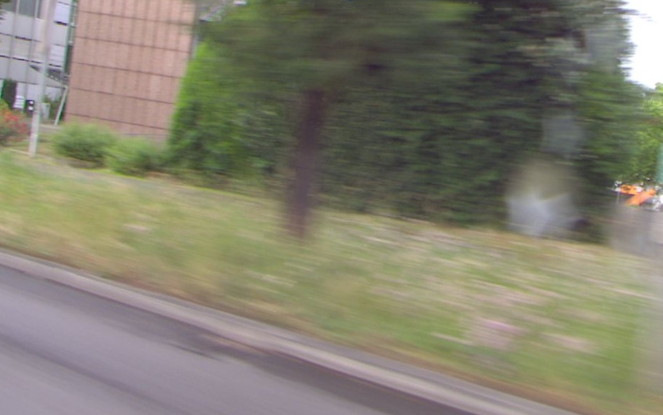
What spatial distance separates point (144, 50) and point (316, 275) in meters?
32.3

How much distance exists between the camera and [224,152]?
1717 centimetres

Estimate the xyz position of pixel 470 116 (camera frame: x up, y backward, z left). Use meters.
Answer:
(1.53, -12.84, -2.44)

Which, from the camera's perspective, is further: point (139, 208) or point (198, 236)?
point (139, 208)

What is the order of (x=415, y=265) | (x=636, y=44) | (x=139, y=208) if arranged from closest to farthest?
(x=415, y=265), (x=139, y=208), (x=636, y=44)

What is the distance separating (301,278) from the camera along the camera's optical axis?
654 centimetres

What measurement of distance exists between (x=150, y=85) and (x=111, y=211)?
1126 inches

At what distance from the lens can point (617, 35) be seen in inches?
468

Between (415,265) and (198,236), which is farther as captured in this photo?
(198,236)

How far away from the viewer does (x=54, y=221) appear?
9047 mm

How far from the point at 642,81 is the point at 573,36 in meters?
1.61

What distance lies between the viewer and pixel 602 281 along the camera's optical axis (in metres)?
6.98

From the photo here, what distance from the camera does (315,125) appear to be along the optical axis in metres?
7.58

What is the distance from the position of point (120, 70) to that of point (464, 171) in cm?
2739

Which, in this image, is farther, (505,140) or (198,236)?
(505,140)

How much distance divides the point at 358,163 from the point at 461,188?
87.2 inches

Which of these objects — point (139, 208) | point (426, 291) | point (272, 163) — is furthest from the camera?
point (272, 163)

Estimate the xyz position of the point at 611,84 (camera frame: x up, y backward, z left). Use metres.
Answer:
(2.03, -12.35, -4.84)

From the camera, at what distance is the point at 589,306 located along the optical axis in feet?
18.8

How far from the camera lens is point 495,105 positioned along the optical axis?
41.7 ft

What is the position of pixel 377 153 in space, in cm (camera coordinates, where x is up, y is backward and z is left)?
(99, -1428, -91)

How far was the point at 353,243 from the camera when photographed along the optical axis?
25.0ft

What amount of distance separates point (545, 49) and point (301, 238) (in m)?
6.71
